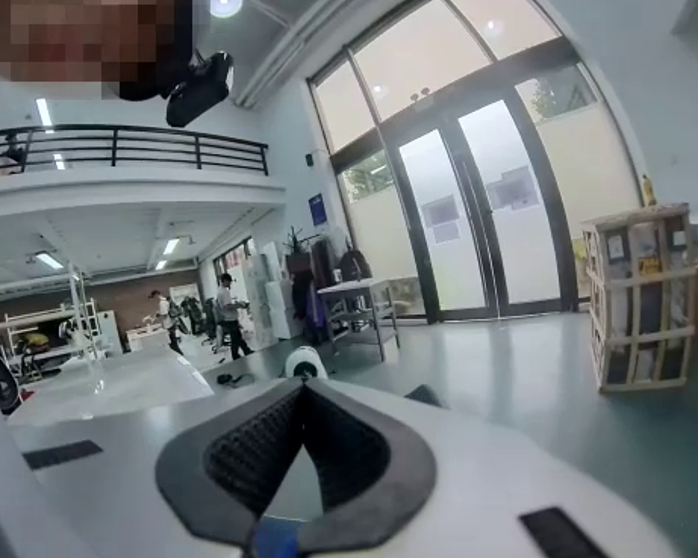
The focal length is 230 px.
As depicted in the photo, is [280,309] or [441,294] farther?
[280,309]

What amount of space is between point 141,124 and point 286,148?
235.6 centimetres

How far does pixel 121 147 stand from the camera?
5.985 ft

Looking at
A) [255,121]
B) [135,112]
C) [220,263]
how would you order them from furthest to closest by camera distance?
1. [220,263]
2. [255,121]
3. [135,112]

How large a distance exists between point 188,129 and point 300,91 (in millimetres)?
1944

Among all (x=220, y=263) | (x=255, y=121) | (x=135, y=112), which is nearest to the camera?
(x=135, y=112)

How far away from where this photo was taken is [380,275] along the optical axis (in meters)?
3.238

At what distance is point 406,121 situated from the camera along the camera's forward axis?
2516 millimetres

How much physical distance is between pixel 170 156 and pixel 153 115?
81.4 cm

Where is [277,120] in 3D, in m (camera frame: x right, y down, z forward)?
(-1.205, -2.890, 3.446)

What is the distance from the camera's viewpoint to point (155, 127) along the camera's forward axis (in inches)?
85.01

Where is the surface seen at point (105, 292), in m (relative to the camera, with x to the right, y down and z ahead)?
(-6.679, 0.472, 4.184)

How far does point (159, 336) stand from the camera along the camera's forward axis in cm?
355.9

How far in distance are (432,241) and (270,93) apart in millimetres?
3948

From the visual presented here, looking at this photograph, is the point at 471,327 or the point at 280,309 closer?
the point at 471,327

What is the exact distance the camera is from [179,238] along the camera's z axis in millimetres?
3591

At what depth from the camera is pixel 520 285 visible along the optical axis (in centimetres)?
219.3

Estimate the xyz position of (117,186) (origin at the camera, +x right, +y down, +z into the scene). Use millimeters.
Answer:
(-2668, -1083, 1715)

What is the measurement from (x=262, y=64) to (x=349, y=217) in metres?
3.024

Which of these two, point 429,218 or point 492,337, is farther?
point 429,218

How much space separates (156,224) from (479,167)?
15.774 ft

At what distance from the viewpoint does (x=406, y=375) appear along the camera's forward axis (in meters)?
1.744

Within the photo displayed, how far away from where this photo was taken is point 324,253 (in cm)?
302.8
